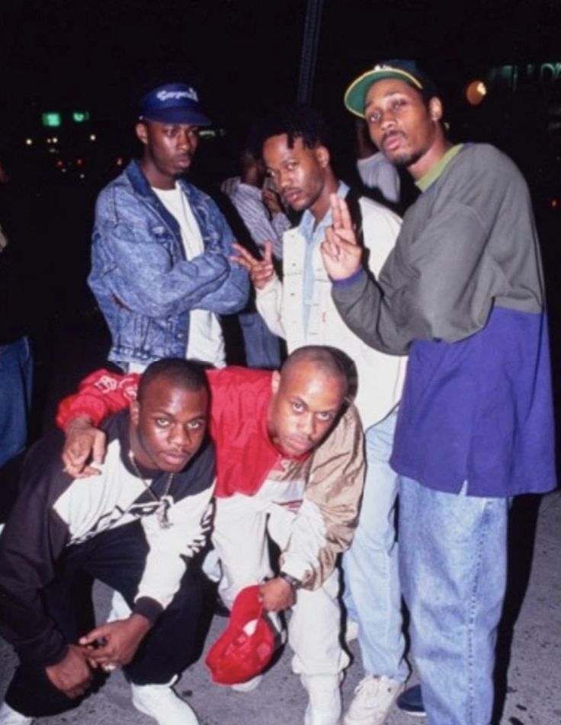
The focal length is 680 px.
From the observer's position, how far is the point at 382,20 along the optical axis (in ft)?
61.2

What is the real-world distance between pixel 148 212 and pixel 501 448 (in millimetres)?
1825

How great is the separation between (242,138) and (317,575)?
17.9 meters

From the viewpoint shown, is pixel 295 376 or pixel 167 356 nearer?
pixel 295 376

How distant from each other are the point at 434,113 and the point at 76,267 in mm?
11317

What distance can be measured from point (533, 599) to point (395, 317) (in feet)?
7.25

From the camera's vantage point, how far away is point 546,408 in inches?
83.1

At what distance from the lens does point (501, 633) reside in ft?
10.9

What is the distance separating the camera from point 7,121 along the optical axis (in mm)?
4289

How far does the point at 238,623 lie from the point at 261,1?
60.6 ft

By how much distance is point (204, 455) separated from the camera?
8.68 feet

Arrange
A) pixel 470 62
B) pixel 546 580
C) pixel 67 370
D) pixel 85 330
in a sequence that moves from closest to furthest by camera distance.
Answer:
1. pixel 546 580
2. pixel 67 370
3. pixel 85 330
4. pixel 470 62

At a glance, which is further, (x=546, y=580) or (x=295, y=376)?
(x=546, y=580)

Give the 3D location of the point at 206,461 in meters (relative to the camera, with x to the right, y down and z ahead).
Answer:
(-0.29, 0.39, 2.65)

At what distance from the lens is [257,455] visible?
2.69 metres

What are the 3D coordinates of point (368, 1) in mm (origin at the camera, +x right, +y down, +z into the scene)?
(2351, -9657, 18172)

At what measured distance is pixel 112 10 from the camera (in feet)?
60.8

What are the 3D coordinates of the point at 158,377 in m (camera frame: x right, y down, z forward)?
(-0.43, 0.05, 2.39)

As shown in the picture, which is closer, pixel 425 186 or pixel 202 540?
pixel 425 186

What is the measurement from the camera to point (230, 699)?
114 inches

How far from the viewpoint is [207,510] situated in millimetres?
2730

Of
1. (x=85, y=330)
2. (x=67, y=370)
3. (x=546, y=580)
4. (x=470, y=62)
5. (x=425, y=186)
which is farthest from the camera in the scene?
(x=470, y=62)

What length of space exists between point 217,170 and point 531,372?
18183 mm
